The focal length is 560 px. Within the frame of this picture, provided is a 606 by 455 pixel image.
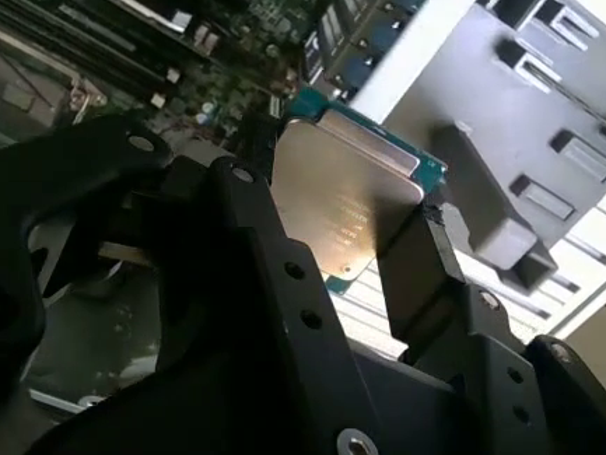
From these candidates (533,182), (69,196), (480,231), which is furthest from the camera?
(533,182)

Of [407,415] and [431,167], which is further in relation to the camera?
[431,167]

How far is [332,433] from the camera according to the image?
64 mm

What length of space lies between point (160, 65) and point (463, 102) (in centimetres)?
22.0

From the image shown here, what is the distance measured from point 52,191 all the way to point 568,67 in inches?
15.80

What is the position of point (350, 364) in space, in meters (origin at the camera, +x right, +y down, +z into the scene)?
(0.007, 0.019, 0.076)

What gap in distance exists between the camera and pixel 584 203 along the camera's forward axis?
461 millimetres

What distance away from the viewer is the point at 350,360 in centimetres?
7.6

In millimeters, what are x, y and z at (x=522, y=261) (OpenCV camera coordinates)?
(194, 30, 483)

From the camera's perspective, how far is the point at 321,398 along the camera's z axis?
6.7cm

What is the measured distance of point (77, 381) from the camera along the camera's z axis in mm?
347

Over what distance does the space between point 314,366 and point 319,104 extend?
3.07 inches

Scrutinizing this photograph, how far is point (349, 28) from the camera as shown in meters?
0.270

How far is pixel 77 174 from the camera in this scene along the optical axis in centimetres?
9.0

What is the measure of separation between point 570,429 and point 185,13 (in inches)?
10.46

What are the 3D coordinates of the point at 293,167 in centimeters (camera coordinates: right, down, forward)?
(-0.2, -1.5, 13.9)

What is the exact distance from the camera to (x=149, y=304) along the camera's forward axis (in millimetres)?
400

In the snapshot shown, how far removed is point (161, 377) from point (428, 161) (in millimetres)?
92

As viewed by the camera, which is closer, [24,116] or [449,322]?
[449,322]

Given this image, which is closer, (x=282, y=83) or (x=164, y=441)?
(x=164, y=441)

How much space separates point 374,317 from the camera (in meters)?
0.535

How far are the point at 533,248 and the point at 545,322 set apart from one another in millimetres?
136

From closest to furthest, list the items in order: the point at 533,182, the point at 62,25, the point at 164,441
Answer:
the point at 164,441 → the point at 62,25 → the point at 533,182
